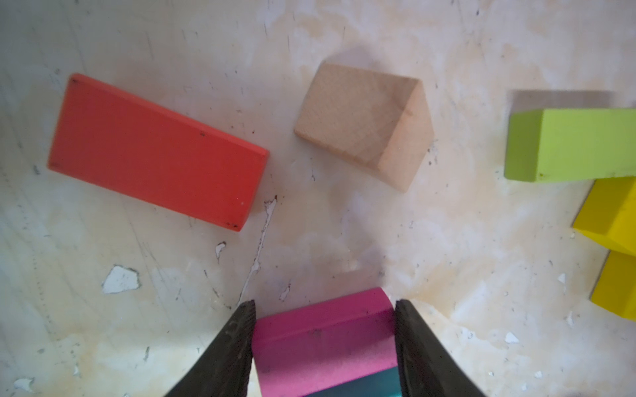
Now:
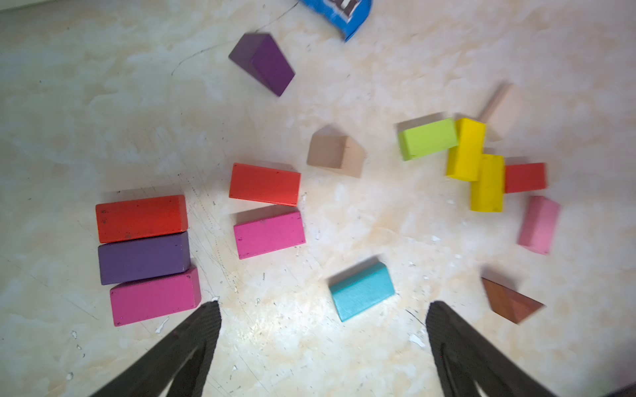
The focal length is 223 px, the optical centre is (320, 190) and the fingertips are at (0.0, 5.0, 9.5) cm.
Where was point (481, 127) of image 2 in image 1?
out of view
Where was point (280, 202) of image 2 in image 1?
[202, 212]
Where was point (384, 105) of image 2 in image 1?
[504, 39]
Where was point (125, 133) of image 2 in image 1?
out of view
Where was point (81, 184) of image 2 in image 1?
out of view
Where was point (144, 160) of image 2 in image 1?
out of view
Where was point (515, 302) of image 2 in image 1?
out of view
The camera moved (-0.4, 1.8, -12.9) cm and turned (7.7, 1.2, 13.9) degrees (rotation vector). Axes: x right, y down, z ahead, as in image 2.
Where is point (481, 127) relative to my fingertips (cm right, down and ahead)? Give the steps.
Match in image 1: out of view, so can't triangulate
Depth by eye ≈ 24.8 cm
Right of the camera ≈ 17.9 cm
Down from the camera ≈ -6.6 cm
Offset = (right, down, depth) - fingertips = (17.9, -6.6, 24.8) - (0.0, 5.0, 9.5) = (17.9, -11.6, 15.3) cm
Would the fingertips close on that exact spot? no
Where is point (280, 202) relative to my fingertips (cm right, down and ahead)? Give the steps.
Match in image 1: (202, 212)
Lens distortion: small
Without the rotation = (202, 212) rotated by (-7.7, -1.2, -13.9) degrees = (205, 273)
Shift in x = 205 - 280 = -75 px
Pixels from centre = 205 - 320 = -115 px
Depth = (focal length × move right - pixels from centre × move ahead) / shift = (223 × (-0.4) - (-115) × (-12.9)) / (-75) = (-89.2 - 1483.5) / (-75) = -1572.7 / (-75) = 21.0 cm
Right of the camera = (x - centre x) × depth / focal length = (280 - 320) × 21.0 / 223 = -3.8 cm
Down from the camera = (y - centre y) × depth / focal length = (202 - 190) × 21.0 / 223 = 1.1 cm
Offset = (right, down, depth) - fingertips = (-3.8, 1.1, 21.0) - (0.0, 5.0, 9.5) = (-3.8, -3.9, 11.5) cm
Would the fingertips close on that exact spot? no
